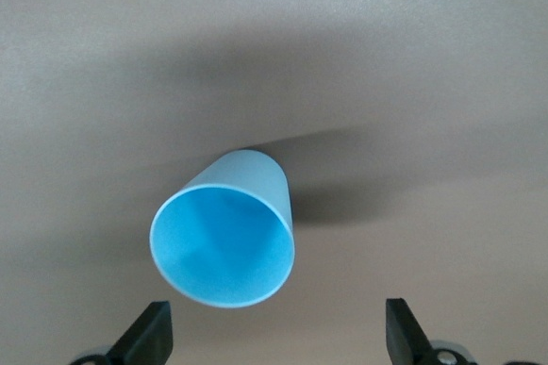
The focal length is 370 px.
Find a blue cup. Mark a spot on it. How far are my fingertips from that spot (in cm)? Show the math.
Where the fingertips would meet: pixel (280, 304), depth ≈ 16.4 cm
Blue cup: pixel (221, 236), depth ≈ 24.7 cm
Forward = object depth - fingertip depth = 24.7 - 16.4 = 8.3 cm
Right of the fingertips ≈ -4.5 cm
Down from the fingertips ≈ -1.6 cm
Distance = √(forward² + right² + down²) = √(8.3² + (-4.5)² + (-1.6)²) = 9.6 cm
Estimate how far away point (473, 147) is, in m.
0.248
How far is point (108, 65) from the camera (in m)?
0.235
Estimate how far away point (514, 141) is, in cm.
24.6
